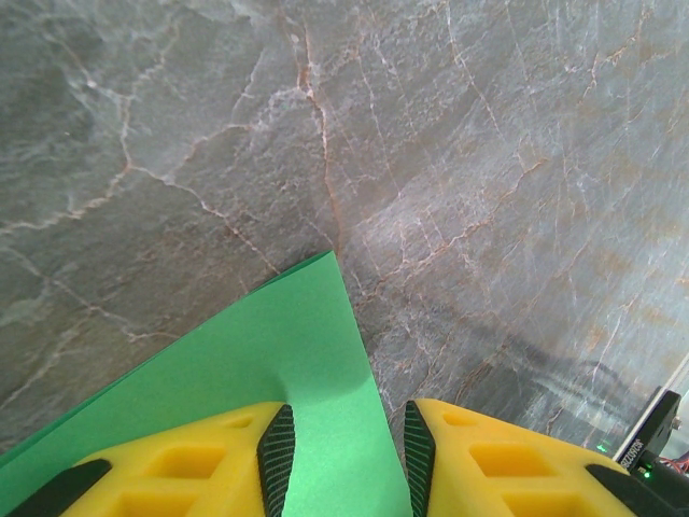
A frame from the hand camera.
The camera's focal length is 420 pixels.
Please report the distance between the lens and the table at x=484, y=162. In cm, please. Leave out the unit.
11.1
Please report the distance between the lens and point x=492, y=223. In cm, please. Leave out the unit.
12.2
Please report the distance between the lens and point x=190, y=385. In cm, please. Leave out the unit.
7.5
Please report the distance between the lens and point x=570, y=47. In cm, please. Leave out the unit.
12.1
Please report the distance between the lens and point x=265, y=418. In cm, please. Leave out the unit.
7.8
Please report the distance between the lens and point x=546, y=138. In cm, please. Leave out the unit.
12.8
